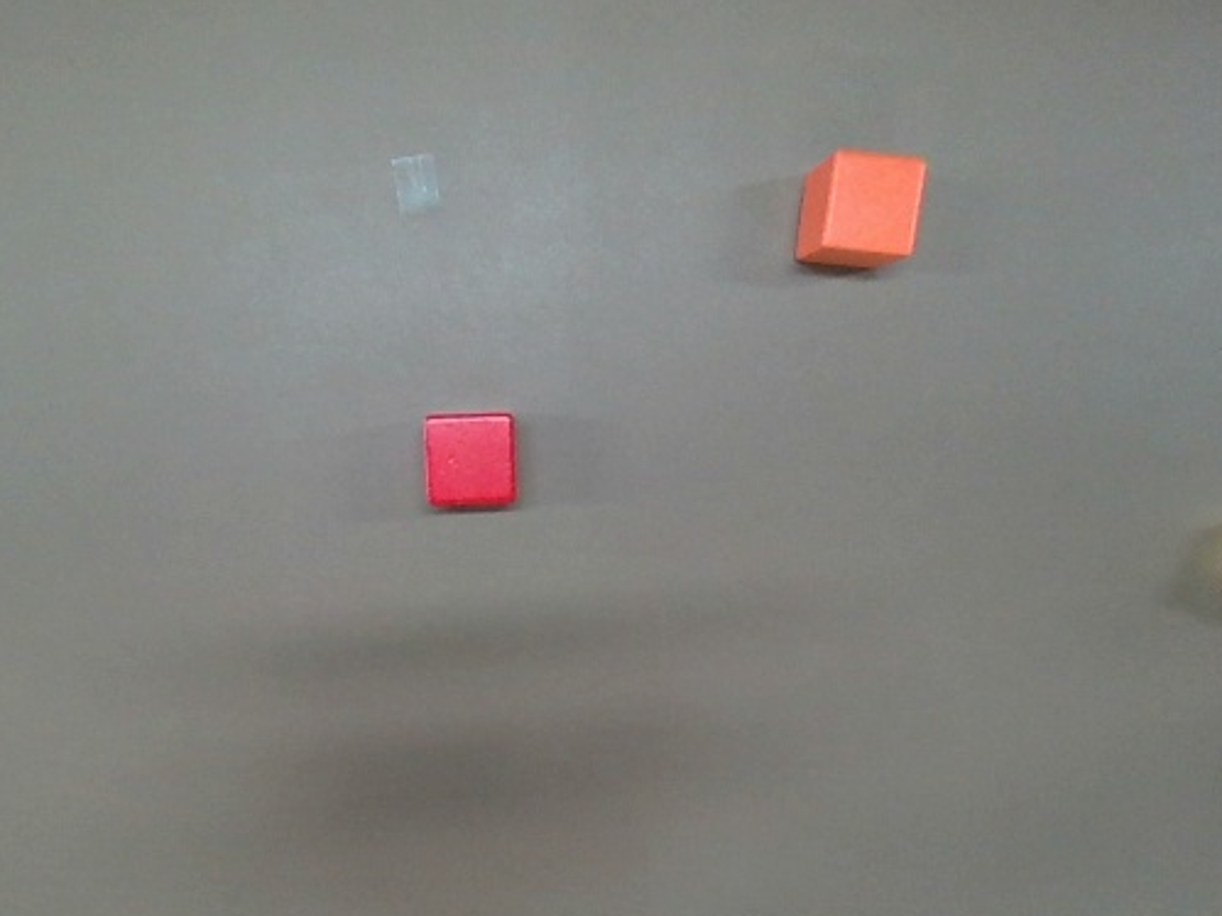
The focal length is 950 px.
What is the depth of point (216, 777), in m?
0.61
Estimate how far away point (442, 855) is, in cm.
62.0
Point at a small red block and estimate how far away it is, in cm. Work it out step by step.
Position in the image: (471, 449)
Opposite edges: (470, 415), (470, 505)
Span in the image = 505 - 415 = 90 px
Real span: about 5.0 cm
Distance = focal length * real span / span in the image = 950 * 5.0 / 90 = 52.8 cm
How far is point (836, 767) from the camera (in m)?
0.61
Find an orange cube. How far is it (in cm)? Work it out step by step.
Position in the image: (863, 197)
Opposite edges: (804, 202), (916, 217)
Span in the image = sqrt((916 - 804)^2 + (217 - 202)^2) = 113 px
Real span: about 5.9 cm
Distance = focal length * real span / span in the image = 950 * 5.9 / 113 = 49.6 cm
